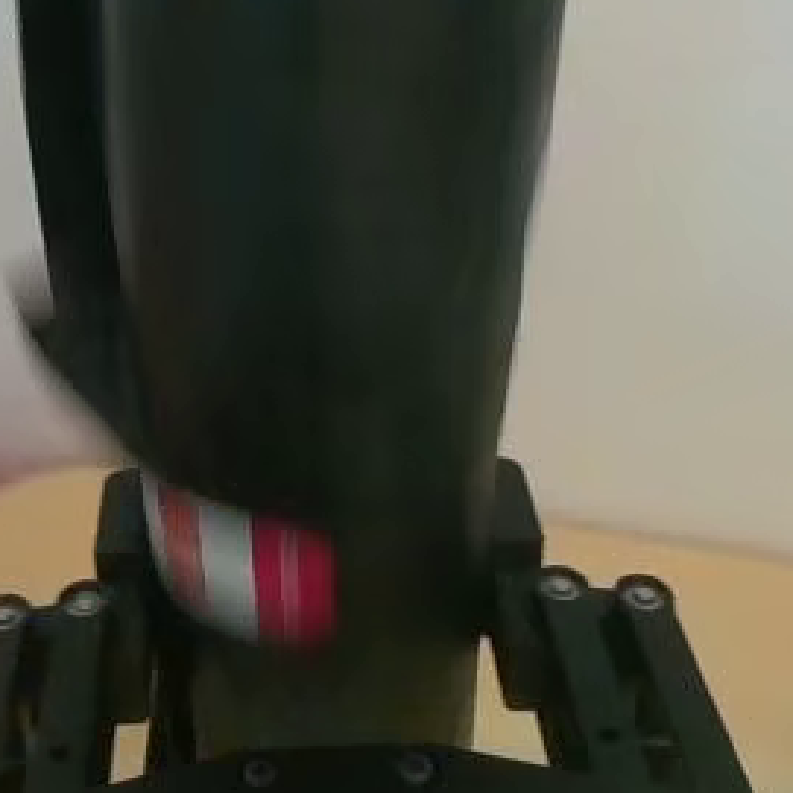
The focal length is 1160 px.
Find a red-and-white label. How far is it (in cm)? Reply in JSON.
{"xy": [250, 577], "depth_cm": 13.9}
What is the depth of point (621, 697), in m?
0.138
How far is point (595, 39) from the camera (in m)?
0.296
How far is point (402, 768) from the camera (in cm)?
11.5
